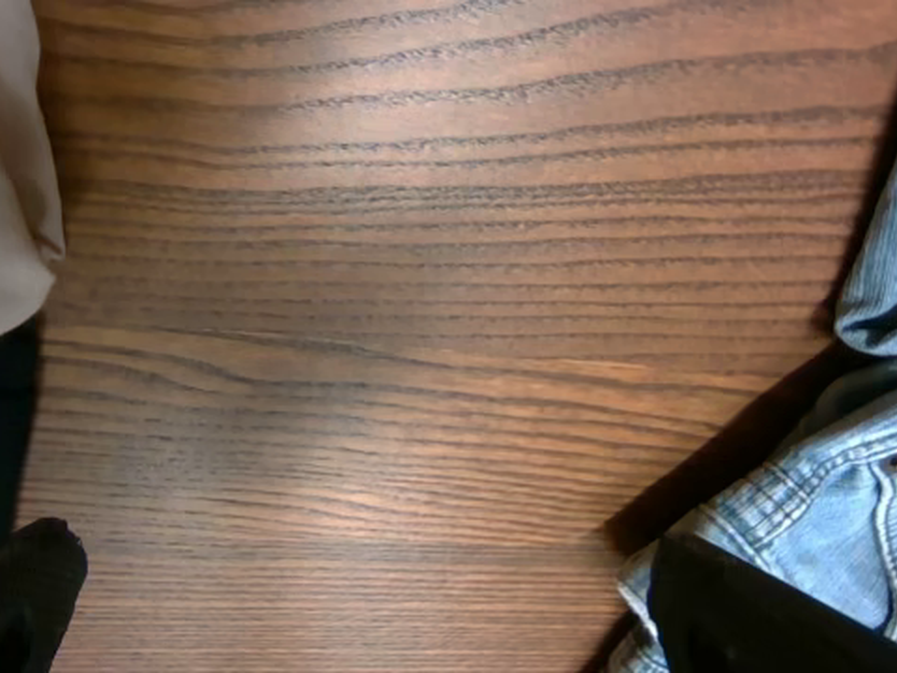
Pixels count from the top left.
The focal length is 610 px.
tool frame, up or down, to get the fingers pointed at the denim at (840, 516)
down
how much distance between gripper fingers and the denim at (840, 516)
around 7.8 inches
